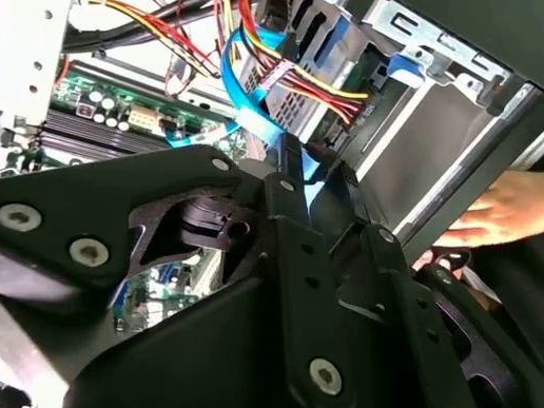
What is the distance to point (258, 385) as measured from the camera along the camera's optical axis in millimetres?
67

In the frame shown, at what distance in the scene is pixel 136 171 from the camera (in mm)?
93

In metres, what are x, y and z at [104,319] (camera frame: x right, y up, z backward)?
(-0.029, -0.020, -0.072)

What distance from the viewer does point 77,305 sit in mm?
67

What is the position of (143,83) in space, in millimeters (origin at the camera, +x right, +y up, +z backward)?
(-99, 93, -322)

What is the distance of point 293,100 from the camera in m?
0.238

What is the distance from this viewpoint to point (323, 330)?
0.241 feet

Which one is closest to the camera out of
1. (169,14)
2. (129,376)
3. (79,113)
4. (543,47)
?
(129,376)

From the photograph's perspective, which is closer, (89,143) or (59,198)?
(59,198)

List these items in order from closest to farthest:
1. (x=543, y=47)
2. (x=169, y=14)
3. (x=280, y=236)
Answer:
(x=280, y=236) → (x=543, y=47) → (x=169, y=14)

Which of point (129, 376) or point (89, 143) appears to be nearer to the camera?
point (129, 376)

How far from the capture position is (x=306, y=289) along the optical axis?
0.081 meters

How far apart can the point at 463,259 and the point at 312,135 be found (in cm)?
37.0

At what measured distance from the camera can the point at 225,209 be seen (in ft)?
0.374

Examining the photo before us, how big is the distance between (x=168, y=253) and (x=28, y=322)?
42mm

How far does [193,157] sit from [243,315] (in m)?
0.047

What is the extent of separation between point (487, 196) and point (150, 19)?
15.58 inches

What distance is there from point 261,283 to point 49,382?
41 millimetres

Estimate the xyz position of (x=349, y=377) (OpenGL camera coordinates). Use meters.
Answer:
(0.013, -0.028, -0.067)

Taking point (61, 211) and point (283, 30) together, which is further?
point (283, 30)

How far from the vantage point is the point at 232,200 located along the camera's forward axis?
11.5 centimetres

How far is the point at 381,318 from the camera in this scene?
9.3cm

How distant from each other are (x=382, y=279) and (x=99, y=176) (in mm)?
69
